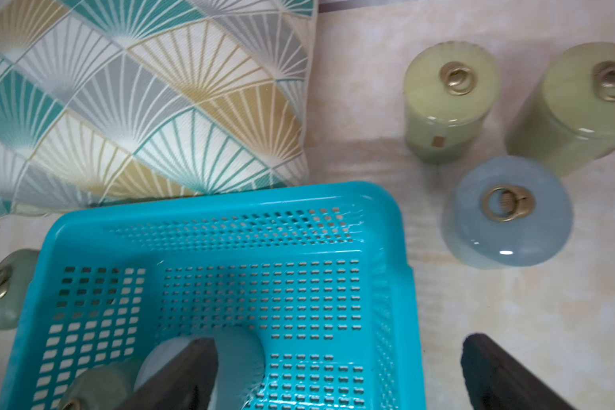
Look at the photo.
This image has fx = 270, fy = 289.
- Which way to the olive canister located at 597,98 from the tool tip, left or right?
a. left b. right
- b
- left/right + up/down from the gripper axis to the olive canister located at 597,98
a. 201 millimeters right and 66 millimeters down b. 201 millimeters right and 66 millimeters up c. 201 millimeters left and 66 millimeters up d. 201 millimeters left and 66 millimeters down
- b
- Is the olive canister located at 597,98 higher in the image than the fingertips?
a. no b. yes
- b
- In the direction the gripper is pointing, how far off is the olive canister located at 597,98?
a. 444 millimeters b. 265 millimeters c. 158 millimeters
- c
